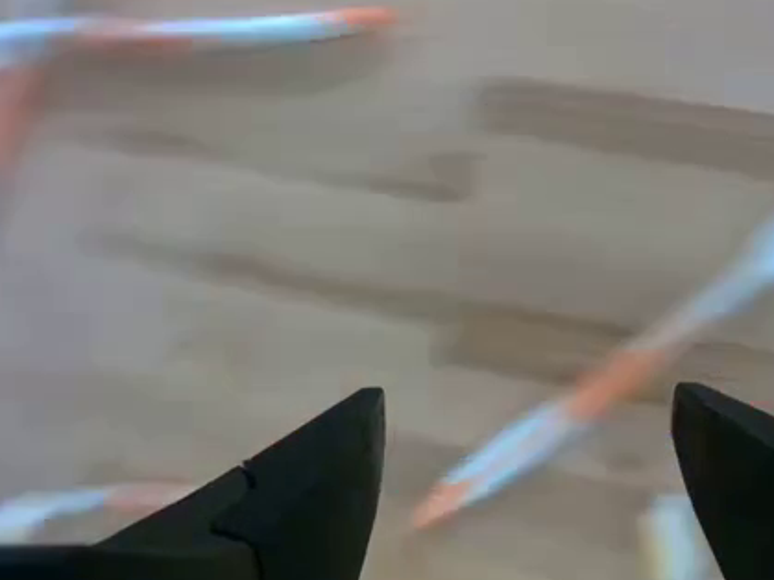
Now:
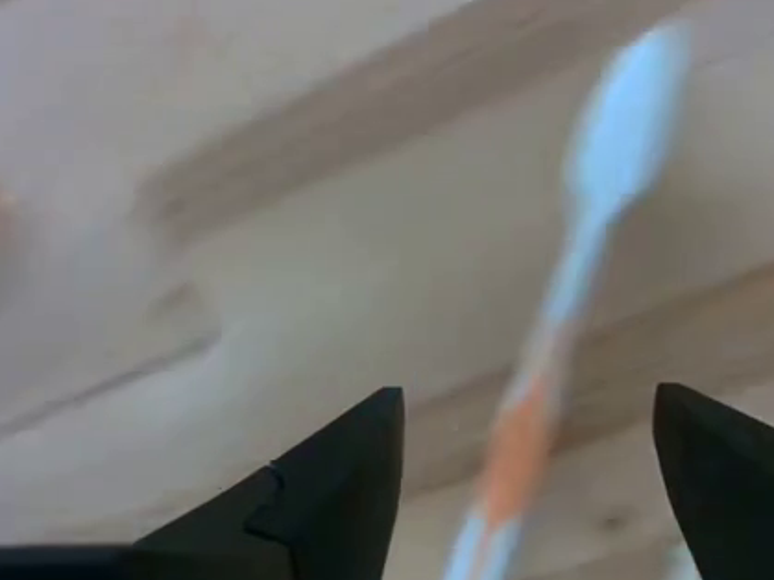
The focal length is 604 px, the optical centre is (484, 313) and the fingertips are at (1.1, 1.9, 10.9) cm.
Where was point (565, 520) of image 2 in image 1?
[595, 444]
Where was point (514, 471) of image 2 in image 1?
[601, 395]
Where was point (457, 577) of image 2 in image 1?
[504, 444]
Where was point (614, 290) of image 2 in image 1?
[729, 321]
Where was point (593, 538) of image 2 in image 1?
[600, 465]
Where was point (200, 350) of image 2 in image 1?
[441, 198]
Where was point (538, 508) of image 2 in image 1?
[596, 426]
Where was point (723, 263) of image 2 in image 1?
out of view
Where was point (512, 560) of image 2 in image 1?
[550, 452]
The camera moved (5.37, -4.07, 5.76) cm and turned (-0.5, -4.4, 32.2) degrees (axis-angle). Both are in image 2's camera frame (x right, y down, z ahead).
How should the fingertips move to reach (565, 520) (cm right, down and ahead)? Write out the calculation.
Match in image 1: (595, 444)
Lens distortion: small
With the camera's turn undone = (595, 444) rotated by (0.5, 4.4, -32.2) degrees = (694, 348)
Disparity in y = 348 - 520 = -172 px
Pixels from centre = 348 - 313 = 35 px
Depth = (focal length × move down - pixels from centre × move ahead) / disparity = (604 × (-4.07) - 35 × 5.76) / (-172) = (-2458.28 - 201.6) / (-172) = -2659.88 / (-172) = 15.5 cm
Right of the camera = (x - centre x) × depth / focal length = (565 - 484) × 15.5 / 604 = 2.1 cm
Down from the camera = (y - centre y) × depth / focal length = (520 - 313) × 15.5 / 604 = 5.3 cm
From the fingertips = (right, down, depth) - fingertips = (2.1, 5.3, 15.5) - (1.1, 1.9, 10.9) = (1.0, 3.4, 4.6) cm
Is that point where the fingertips would close? no
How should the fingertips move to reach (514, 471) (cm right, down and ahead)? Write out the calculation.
Match in image 1: (601, 395)
Lens distortion: small
With the camera's turn undone = (601, 395) rotated by (0.5, 4.4, -32.2) degrees = (672, 302)
Disparity in y = 302 - 471 = -169 px
Pixels from centre = 302 - 313 = -11 px
Depth = (focal length × move down - pixels from centre × move ahead) / disparity = (604 × (-4.07) - (-11) × 5.76) / (-169) = (-2458.28 - (-63.36)) / (-169) = -2394.92 / (-169) = 14.2 cm
Right of the camera = (x - centre x) × depth / focal length = (514 - 484) × 14.2 / 604 = 0.7 cm
Down from the camera = (y - centre y) × depth / focal length = (471 - 313) × 14.2 / 604 = 3.7 cm
From the fingertips = (right, down, depth) - fingertips = (0.7, 3.7, 14.2) - (1.1, 1.9, 10.9) = (-0.4, 1.8, 3.3) cm
Is that point where the fingertips would close? no
